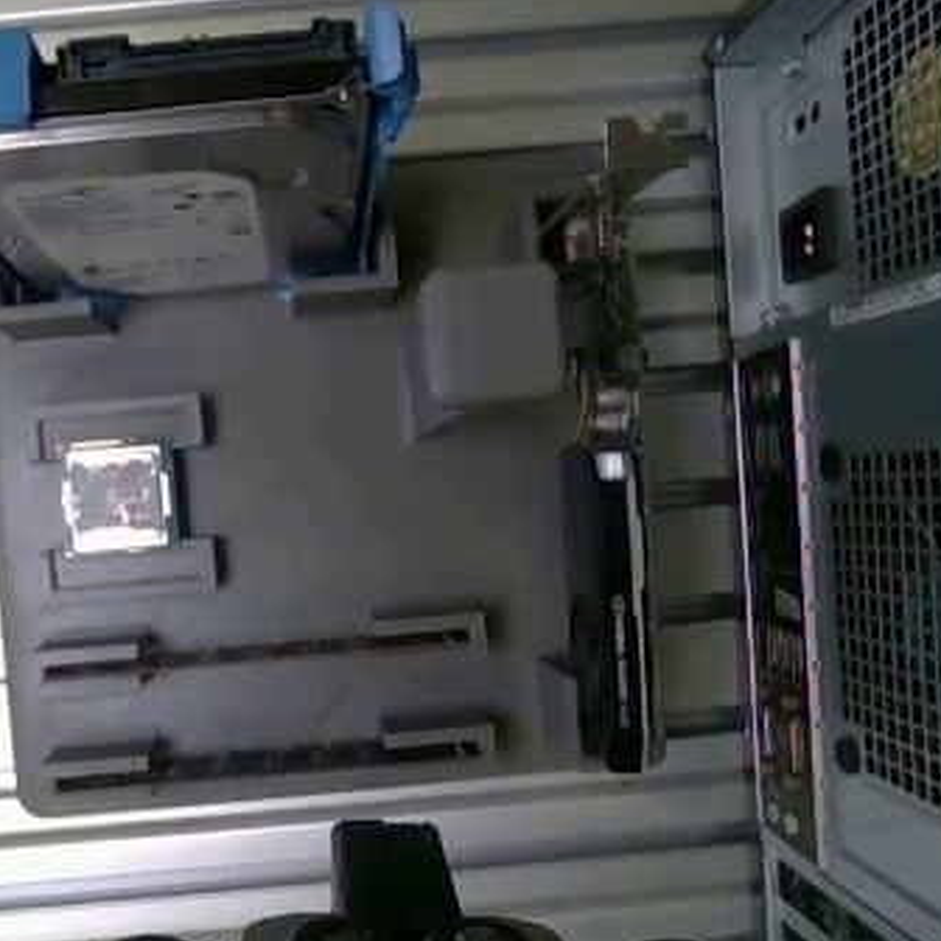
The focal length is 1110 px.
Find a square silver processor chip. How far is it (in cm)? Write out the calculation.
Location: (119, 497)
Edges: (63, 498), (175, 498)
Size in the image = 175 - 63 = 112 px
Actual size ~ 3.6 cm
Distance from the camera = focal length * actual size / size in the image = 1110 * 3.6 / 112 = 35.7 cm
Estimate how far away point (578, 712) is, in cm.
33.4
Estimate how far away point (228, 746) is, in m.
0.370
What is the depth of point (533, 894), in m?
0.376
